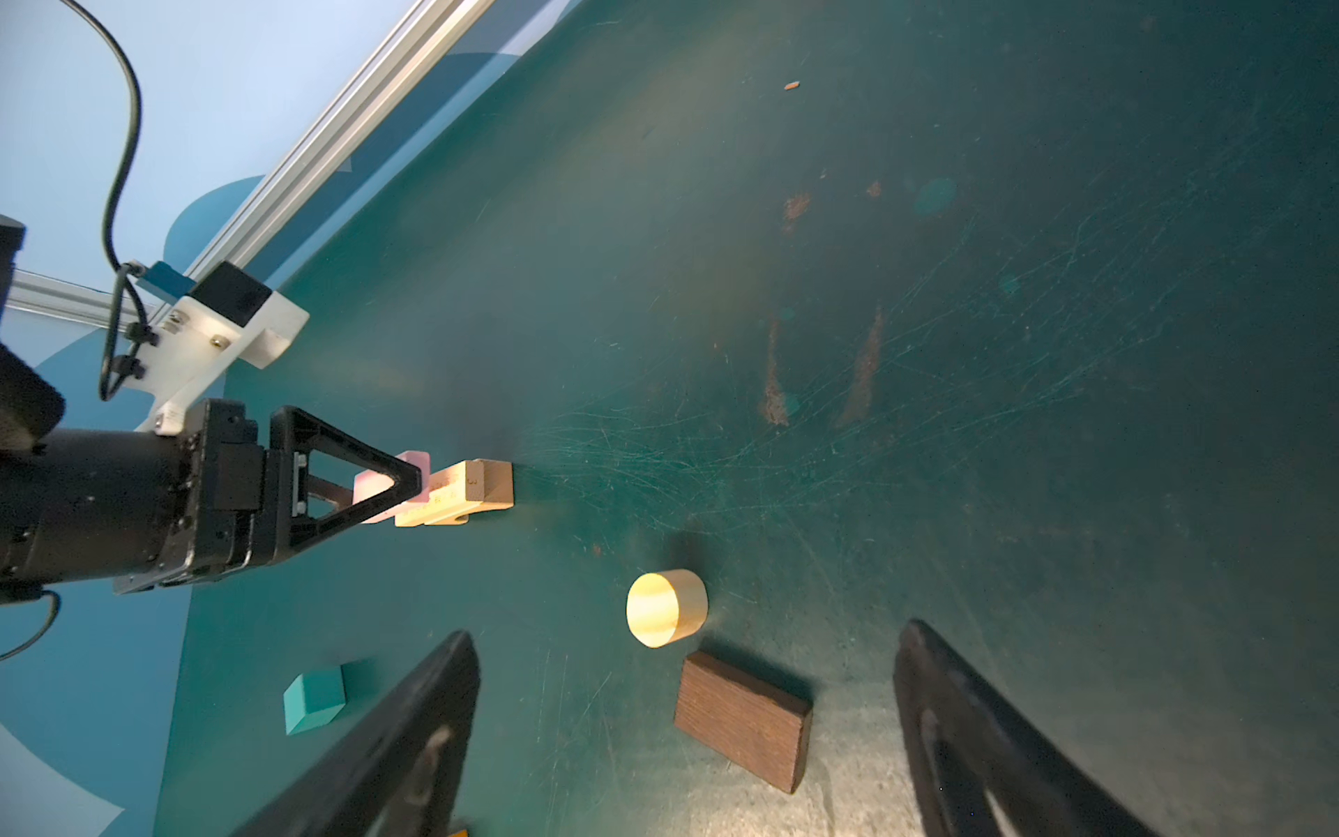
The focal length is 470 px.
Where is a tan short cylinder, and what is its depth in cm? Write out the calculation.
Pixel: (667, 597)
Edge pixels: (627, 614), (707, 602)
Apparent span = sqrt((707 - 627)^2 + (614 - 602)^2) = 81 px
True span ≈ 4.0 cm
Distance from the camera = focal length * true span / apparent span = 470 * 4.0 / 81 = 23.2 cm
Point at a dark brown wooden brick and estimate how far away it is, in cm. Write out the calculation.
Pixel: (736, 713)
Edge pixels: (680, 690), (806, 751)
Apparent span = sqrt((806 - 680)^2 + (751 - 690)^2) = 140 px
True span ≈ 5.9 cm
Distance from the camera = focal length * true span / apparent span = 470 * 5.9 / 140 = 19.8 cm
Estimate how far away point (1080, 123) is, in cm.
20.2
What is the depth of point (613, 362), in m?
0.311
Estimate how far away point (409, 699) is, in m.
0.074
